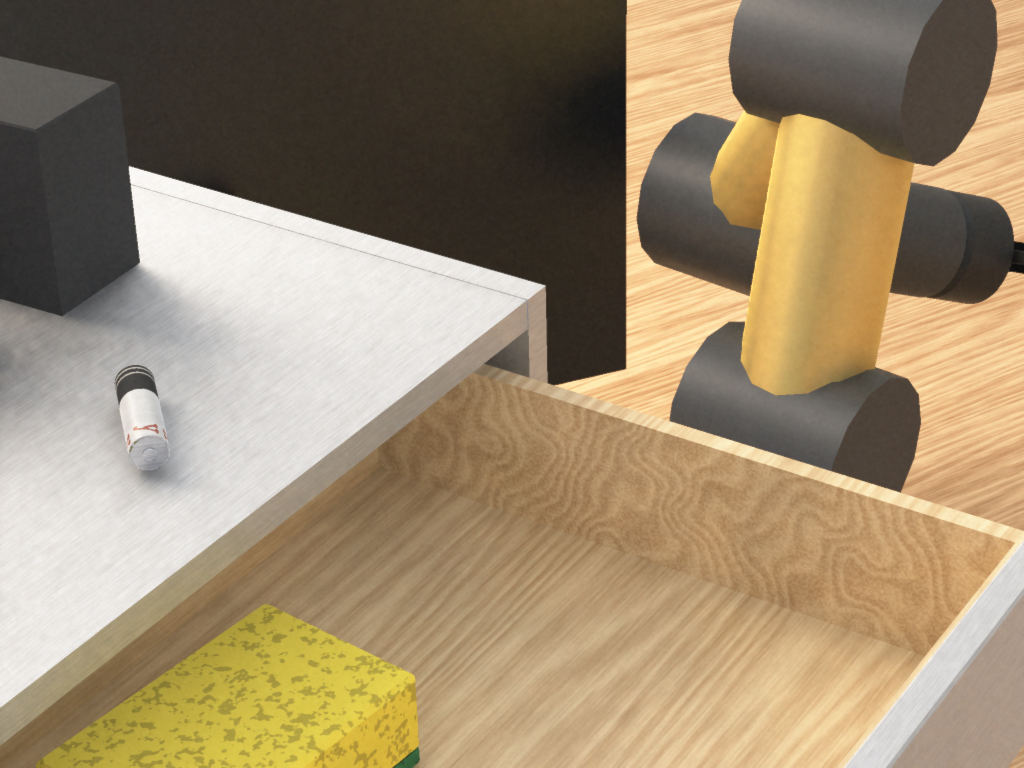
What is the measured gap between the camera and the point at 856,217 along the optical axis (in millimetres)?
1272

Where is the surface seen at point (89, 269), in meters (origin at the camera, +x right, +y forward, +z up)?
(-0.165, 0.912, 0.045)

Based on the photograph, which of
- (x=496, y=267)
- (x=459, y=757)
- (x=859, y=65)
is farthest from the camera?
(x=496, y=267)

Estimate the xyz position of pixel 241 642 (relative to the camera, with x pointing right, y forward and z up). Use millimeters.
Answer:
(-93, 809, -89)

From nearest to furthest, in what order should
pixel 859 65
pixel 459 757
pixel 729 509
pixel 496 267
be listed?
pixel 459 757 → pixel 729 509 → pixel 859 65 → pixel 496 267

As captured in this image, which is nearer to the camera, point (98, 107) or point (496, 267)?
point (98, 107)

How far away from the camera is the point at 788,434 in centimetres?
130.1

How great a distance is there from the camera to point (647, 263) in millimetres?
1943

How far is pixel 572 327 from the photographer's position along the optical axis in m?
1.58

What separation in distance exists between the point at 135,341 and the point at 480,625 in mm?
169

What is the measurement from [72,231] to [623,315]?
2.420 feet

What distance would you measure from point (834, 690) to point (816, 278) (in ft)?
1.57

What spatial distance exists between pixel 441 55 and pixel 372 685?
0.73 metres

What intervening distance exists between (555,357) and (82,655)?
882 mm

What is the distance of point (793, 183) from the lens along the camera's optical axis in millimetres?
1278

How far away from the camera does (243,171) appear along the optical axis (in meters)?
1.43

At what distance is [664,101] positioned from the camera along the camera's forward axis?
2.22m

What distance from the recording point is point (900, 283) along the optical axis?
1.50 meters

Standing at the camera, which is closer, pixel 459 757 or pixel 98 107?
pixel 459 757

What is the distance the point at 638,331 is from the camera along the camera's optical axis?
6.056 feet

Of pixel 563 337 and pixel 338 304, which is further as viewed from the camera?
pixel 563 337

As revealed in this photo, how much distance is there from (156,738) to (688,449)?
0.23m

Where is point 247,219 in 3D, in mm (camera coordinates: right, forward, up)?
(-110, 972, 68)
